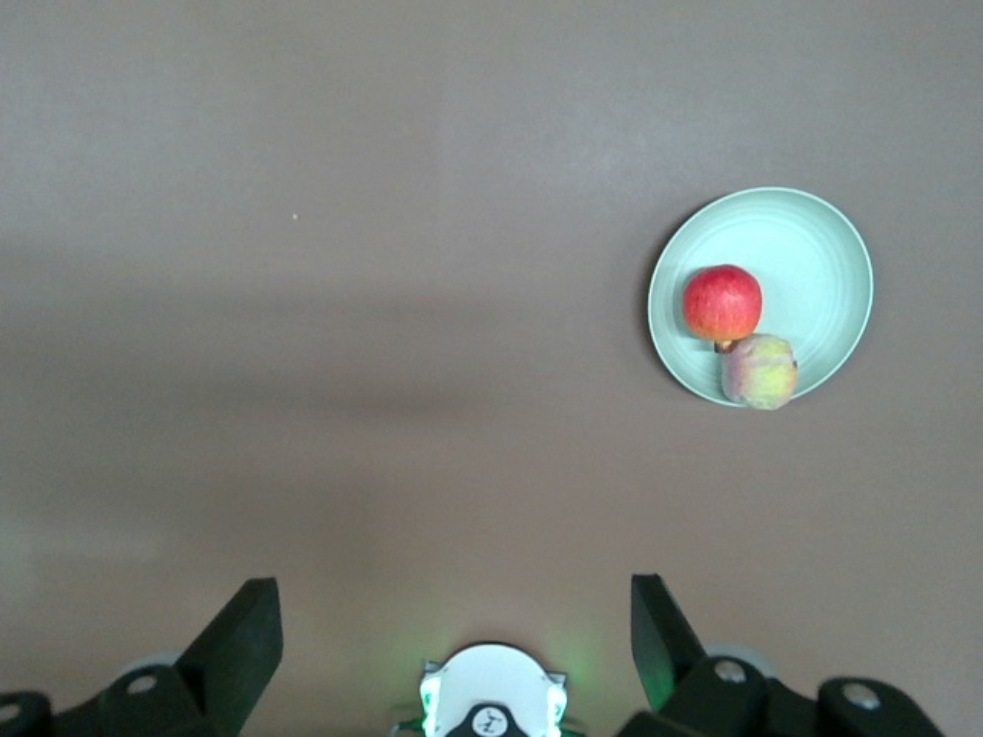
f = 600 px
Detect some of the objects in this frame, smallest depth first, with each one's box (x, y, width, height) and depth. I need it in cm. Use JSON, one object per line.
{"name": "red apple", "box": [683, 264, 79, 88], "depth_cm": 56.6}
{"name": "green and purple fruit", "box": [722, 333, 77, 77], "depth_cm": 57.3}
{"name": "light green plate", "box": [648, 187, 226, 220], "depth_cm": 60.6}

